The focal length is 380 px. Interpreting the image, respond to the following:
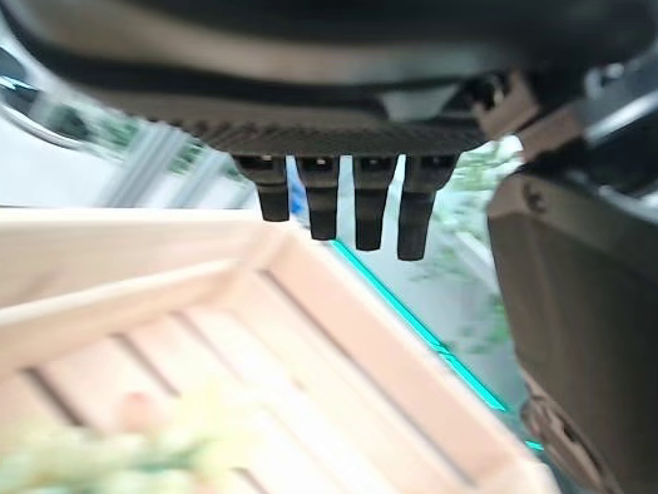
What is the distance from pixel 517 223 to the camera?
0.228 feet

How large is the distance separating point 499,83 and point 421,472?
1.262ft

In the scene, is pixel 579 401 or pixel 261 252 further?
pixel 261 252

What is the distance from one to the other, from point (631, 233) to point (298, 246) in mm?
382

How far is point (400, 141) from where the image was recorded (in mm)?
74

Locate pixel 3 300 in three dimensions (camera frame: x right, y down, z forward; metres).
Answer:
(-0.157, 0.026, 0.189)

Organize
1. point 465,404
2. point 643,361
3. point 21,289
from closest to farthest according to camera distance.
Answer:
1. point 643,361
2. point 21,289
3. point 465,404

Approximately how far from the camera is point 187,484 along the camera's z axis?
0.194m

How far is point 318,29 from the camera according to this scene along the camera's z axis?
5.0 cm

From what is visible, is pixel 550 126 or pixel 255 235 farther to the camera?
pixel 255 235

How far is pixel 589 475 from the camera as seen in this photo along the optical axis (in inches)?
2.98

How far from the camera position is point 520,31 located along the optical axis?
1.98 inches

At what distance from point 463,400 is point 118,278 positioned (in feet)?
1.037

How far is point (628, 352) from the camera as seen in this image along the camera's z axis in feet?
0.197

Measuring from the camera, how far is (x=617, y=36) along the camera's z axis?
0.050m

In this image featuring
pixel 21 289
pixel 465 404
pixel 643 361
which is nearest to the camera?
pixel 643 361

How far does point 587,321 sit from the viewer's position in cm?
6.4

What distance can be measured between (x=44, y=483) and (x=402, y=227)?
0.177m

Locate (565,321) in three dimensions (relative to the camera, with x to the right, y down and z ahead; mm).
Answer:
(44, 14, 68)

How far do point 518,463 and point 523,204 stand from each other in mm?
360

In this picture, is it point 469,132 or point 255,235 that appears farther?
point 255,235

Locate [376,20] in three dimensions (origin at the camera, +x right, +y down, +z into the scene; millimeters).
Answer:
(6, -28, 50)
